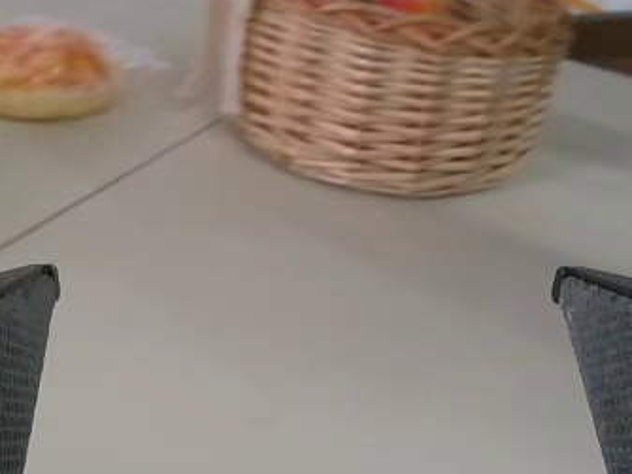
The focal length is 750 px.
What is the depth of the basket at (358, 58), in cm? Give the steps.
Real size ≈ 16.9 cm
Opposite edges: (242, 47), (554, 78)
Apparent size = √((554 - 242)² + (78 - 47)²) = 314 px
Depth = focal length · real size / apparent size = 750 · 16.9 / 314 = 40.4 cm
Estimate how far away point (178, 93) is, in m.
0.492
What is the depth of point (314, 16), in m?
0.373
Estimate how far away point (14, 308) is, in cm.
8.8
